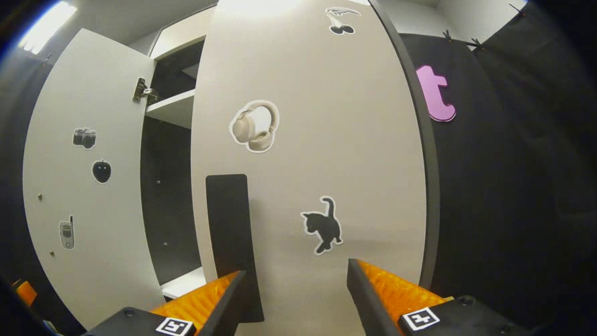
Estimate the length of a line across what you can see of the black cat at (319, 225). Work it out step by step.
True size ~ 4.0 cm
Edge pixels: (305, 229), (338, 221)
Apparent size = sqrt((338 - 305)**2 + (229 - 221)**2) = 34 px
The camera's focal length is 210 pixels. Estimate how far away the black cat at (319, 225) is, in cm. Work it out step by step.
Distance = focal length * true size / apparent size = 210 * 4.0 / 34 = 24.7 cm
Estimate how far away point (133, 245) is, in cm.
32.7
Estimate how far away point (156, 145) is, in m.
0.42
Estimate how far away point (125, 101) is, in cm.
31.4
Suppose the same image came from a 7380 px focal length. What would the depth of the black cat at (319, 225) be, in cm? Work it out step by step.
Distance = focal length * true size / apparent size = 7380 * 4.0 / 34 = 868.2 cm
